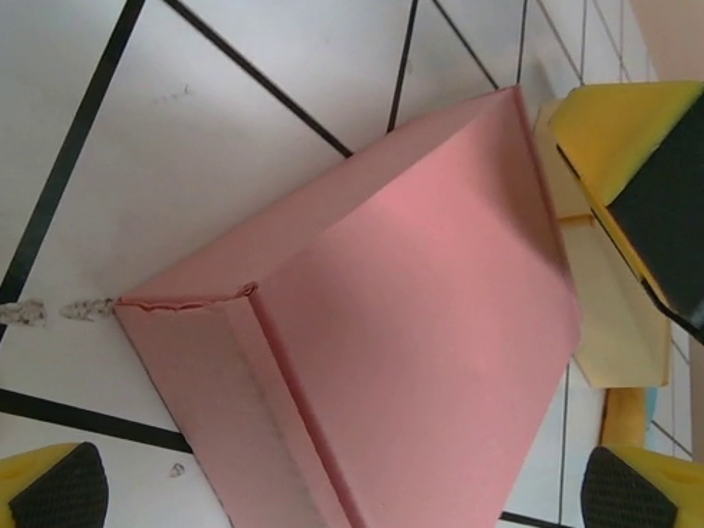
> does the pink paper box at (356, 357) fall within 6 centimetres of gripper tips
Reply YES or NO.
YES.
